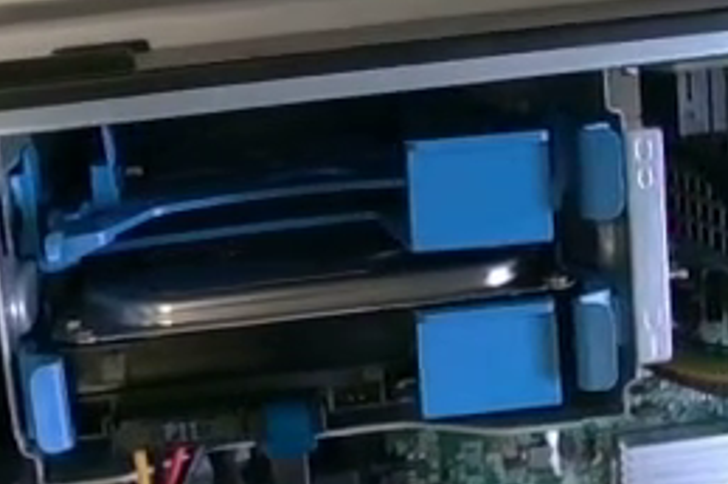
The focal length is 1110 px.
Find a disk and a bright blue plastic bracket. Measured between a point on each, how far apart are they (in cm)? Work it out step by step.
Disk: at (290, 294), depth ≈ 21.2 cm
Bright blue plastic bracket: at (476, 187), depth ≈ 20.2 cm
Offset across the image ≈ 3.9 cm
Depth offset = 21.2 - 20.2 = 1.0 cm
Total distance = √(offset across the image² + depth offset²) = √(3.9² + 1.0²) = 4.0 cm
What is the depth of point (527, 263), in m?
0.213
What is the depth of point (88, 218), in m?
0.226
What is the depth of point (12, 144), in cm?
22.0
